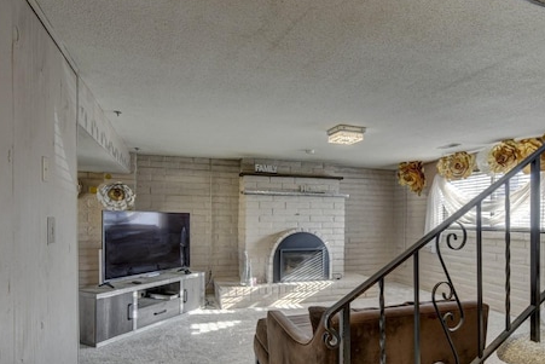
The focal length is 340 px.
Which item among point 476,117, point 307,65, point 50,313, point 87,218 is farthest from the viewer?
point 87,218

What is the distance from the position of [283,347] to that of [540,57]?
2.38 m

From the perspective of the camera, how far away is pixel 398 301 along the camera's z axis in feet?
16.7

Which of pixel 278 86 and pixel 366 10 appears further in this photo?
pixel 278 86

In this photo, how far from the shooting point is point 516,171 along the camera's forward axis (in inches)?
55.4

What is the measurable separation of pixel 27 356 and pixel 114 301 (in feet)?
7.61

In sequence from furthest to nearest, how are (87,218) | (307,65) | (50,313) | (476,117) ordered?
(87,218)
(476,117)
(307,65)
(50,313)

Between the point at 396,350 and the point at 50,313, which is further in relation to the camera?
the point at 50,313

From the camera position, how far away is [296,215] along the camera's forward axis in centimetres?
574

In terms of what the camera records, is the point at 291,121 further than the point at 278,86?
Yes

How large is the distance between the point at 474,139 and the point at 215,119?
319cm

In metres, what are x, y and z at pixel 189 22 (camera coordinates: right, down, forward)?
(-0.41, -0.79, 1.83)

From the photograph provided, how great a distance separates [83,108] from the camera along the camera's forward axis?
2715mm

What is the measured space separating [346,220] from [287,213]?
1.44 meters

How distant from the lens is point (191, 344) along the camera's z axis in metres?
3.56

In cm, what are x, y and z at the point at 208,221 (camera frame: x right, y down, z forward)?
(-107, 70, 589)

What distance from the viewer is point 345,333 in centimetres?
132

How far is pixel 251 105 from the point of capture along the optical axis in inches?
122

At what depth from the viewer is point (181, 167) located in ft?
19.1

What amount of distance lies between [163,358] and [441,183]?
4.80m

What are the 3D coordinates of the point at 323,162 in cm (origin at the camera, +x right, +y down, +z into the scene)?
(92, -33, 610)

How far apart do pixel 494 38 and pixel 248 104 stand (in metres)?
1.86

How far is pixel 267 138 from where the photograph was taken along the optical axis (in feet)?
14.2
